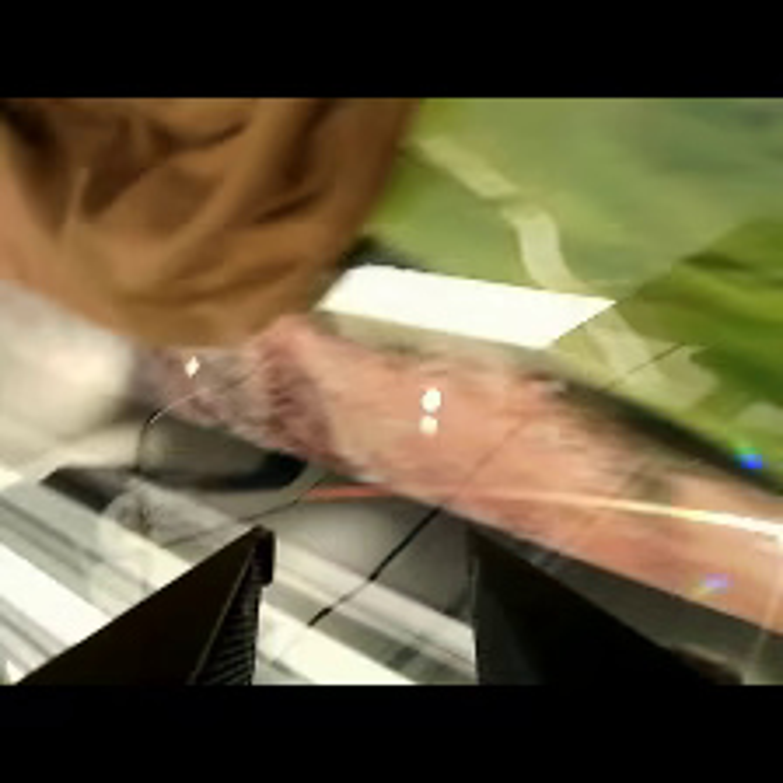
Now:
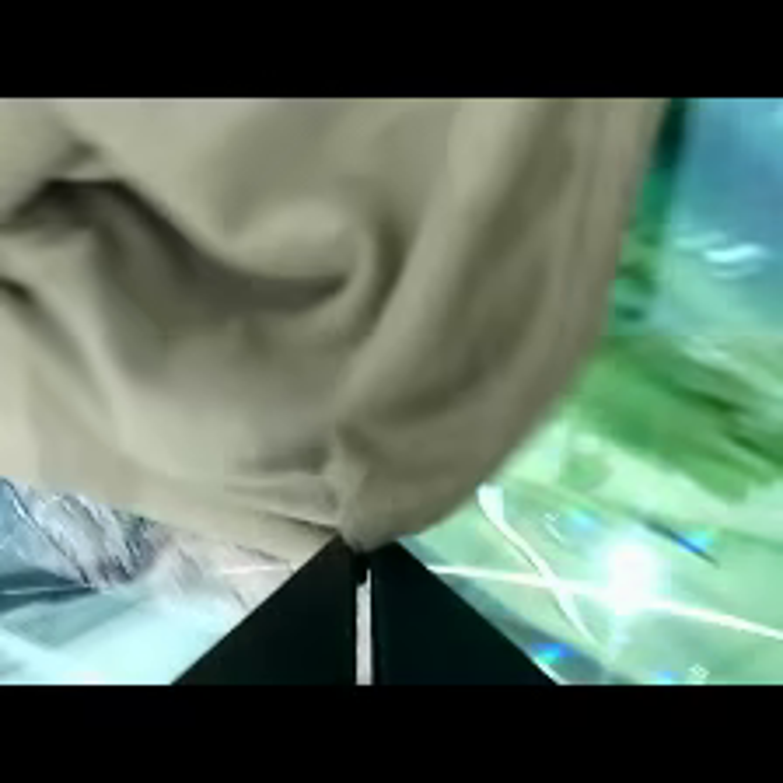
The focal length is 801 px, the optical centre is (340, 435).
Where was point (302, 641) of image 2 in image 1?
on the gripper
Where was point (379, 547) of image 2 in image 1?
on the gripper
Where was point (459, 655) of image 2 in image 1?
on the gripper
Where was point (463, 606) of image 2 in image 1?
on the gripper
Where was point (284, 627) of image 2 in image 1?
on the gripper
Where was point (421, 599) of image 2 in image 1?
on the gripper
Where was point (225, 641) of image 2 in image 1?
on the gripper
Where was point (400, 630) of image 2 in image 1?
on the gripper
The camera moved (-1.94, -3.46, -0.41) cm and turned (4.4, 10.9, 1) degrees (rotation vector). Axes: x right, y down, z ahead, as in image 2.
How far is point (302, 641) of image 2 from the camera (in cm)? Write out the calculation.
Match in image 1: it moves with the camera, so can't triangulate
Depth ~ 11.3 cm
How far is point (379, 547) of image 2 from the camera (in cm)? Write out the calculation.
Match in image 1: it moves with the camera, so can't triangulate
Depth ~ 15.1 cm
